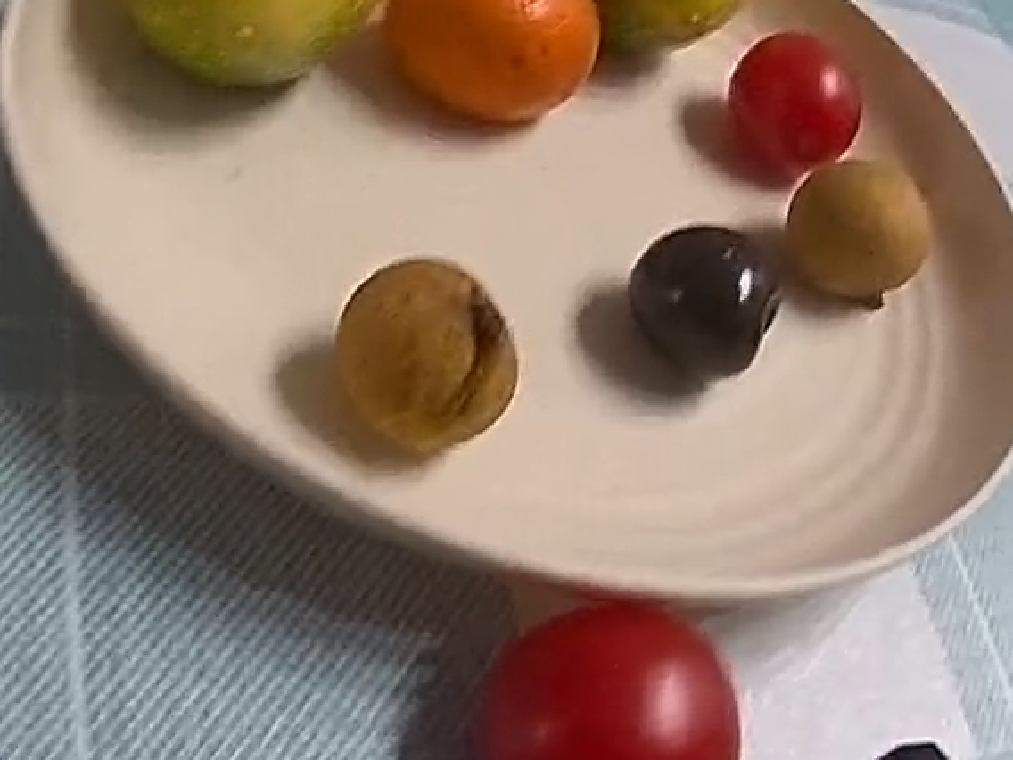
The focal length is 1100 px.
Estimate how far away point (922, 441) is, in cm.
20.0
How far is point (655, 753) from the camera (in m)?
0.14
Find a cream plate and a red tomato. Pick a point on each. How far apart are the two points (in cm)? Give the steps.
Cream plate: pixel (213, 222), depth ≈ 19.6 cm
Red tomato: pixel (610, 730), depth ≈ 13.5 cm
Offset in the image plane ≈ 9.9 cm
Depth offset = 19.6 - 13.5 = 6.1 cm
Distance = √(offset in the image plane² + depth offset²) = √(9.9² + 6.1²) = 11.6 cm
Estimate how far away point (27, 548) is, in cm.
15.6
